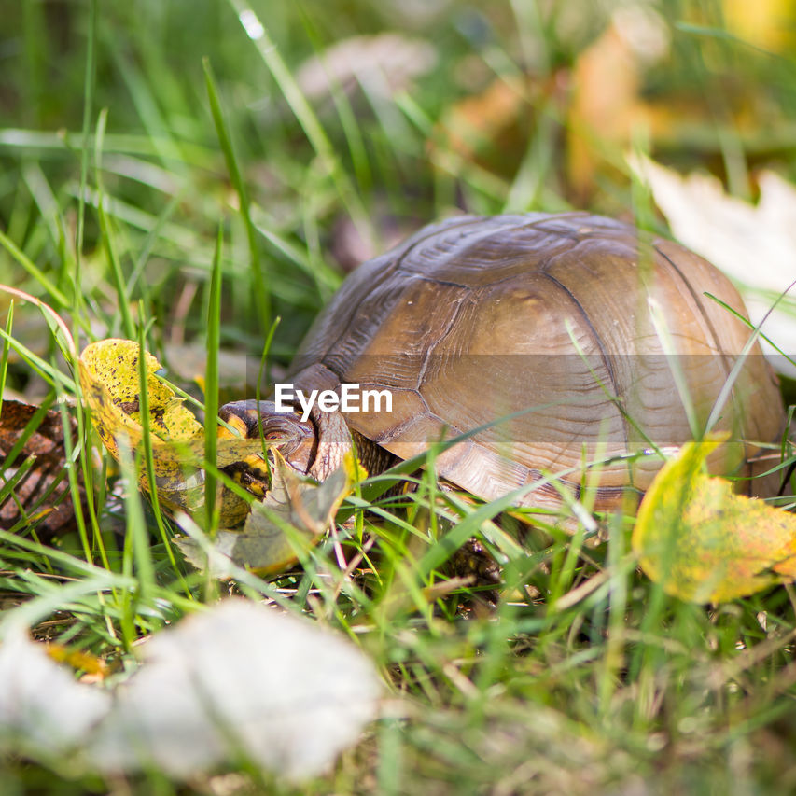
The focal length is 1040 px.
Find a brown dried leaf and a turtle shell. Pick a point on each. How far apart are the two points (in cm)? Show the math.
Brown dried leaf: at (0, 467), depth: about 27.9 cm
Turtle shell: at (548, 356), depth: about 29.5 cm
Offset across the image: about 15.1 cm
Depth offset = 29.5 - 27.9 = 1.6 cm
Distance = sqrt(offset across the image^2 + depth offset^2) = sqrt(15.1^2 + 1.6^2) = 15.2 cm
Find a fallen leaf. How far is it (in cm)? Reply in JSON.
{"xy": [161, 703], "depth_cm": 18.2}
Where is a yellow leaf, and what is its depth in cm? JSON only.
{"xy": [164, 428], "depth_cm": 25.3}
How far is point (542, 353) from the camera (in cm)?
29.5
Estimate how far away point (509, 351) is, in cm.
29.5
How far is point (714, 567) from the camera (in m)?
0.216
